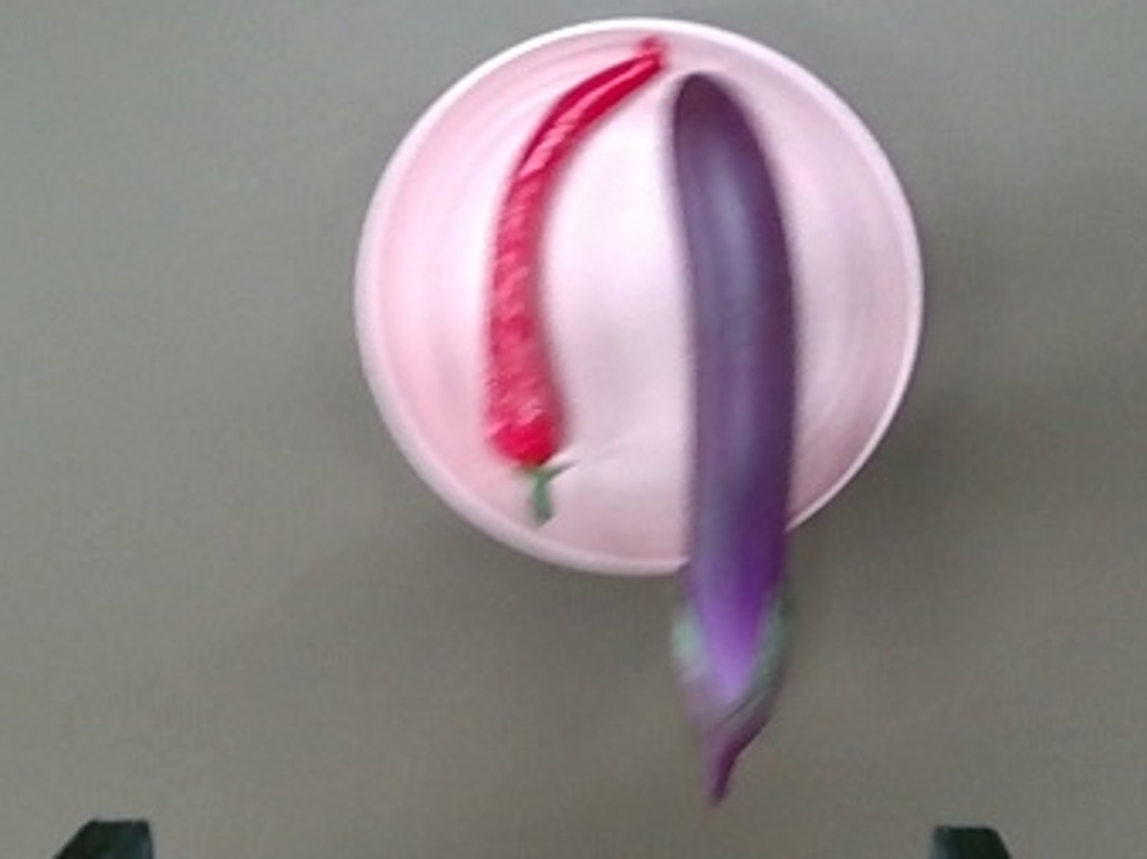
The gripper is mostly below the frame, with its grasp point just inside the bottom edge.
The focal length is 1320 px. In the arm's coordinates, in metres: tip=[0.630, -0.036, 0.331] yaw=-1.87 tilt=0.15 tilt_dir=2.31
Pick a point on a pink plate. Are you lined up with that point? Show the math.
Pink plate: pixel (614, 275)
Going straight down, the gripper lands at: (671, 331)
Offset right in the image ≈ -0.021 m
Offset up in the image ≈ 0.022 m
Image right, in the arm's axes = (cos(yaw), sin(yaw)) = (cos(-1.87), sin(-1.87)) = (-0.295, -0.956)
Image up, in the arm's axes = (-sin(yaw), cos(yaw)) = (0.956, -0.295)
Move = offset right * image right + offset up * image up = -0.021 * (-0.295, -0.956) + 0.022 * (0.956, -0.295) = (0.027, 0.014) m
New position = tip + move = (0.630, -0.036) + (0.027, 0.014) = (0.657, -0.022) m
Distance to move = sqrt(0.027^2 + 0.014^2) = 0.030 m
Lined up (within 0.02 m)? 0.030 >= 0.02, so no
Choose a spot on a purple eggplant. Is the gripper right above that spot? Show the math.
Purple eggplant: pixel (742, 326)
Going straight down, the gripper lands at: (671, 331)
Offset right in the image ≈ 0.026 m
Offset up in the image ≈ 0.013 m
Image right, in the arm's axes = (cos(yaw), sin(yaw)) = (cos(-1.87), sin(-1.87)) = (-0.295, -0.956)
Image up, in the arm's axes = (-sin(yaw), cos(yaw)) = (0.956, -0.295)
Move = offset right * image right + offset up * image up = 0.026 * (-0.295, -0.956) + 0.013 * (0.956, -0.295) = (0.005, -0.029) m
New position = tip + move = (0.630, -0.036) + (0.005, -0.029) = (0.635, -0.065) m
Distance to move = sqrt(0.005^2 + (-0.029)^2) = 0.029 m
Lined up (within 0.02 m)? 0.029 >= 0.02, so no
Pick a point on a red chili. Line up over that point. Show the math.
Red chili: pixel (526, 421)
Going straight down, the gripper lands at: (671, 331)
Offset right in the image ≈ -0.053 m
Offset up in the image ≈ -0.029 m
Image right, in the arm's axes = (cos(yaw), sin(yaw)) = (cos(-1.87), sin(-1.87)) = (-0.295, -0.956)
Image up, in the arm's axes = (-sin(yaw), cos(yaw)) = (0.956, -0.295)
Move = offset right * image right + offset up * image up = -0.053 * (-0.295, -0.956) + (-0.029) * (0.956, -0.295) = (-0.012, 0.059) m
New position = tip + move = (0.630, -0.036) + (-0.012, 0.059) = (0.618, 0.023) m
Distance to move = sqrt((-0.012)^2 + 0.059^2) = 0.060 m
Lined up before moving (within 0.02 m)? 0.060 >= 0.02, so no
